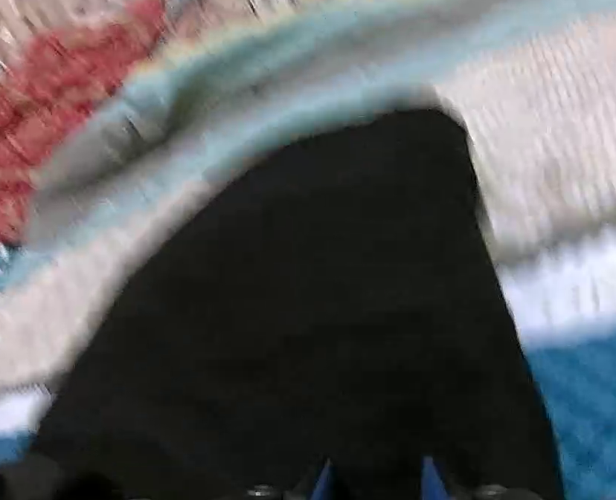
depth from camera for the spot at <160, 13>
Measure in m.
Relative to the camera, the spot at <160, 13> sits at a depth of 0.916 m.
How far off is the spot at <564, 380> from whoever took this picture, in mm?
The spot at <564, 380> is at a depth of 158 mm.
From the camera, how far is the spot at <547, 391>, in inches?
The range from the camera to the spot at <547, 391> is 6.2 in.
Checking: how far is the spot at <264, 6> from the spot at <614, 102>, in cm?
The 3D distance between the spot at <264, 6> and the spot at <614, 102> comes to 46.0 cm.
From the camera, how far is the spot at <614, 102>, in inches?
The estimated depth of the spot at <614, 102> from the camera is 10.2 in.
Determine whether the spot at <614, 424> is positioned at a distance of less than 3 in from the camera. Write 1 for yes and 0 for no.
0
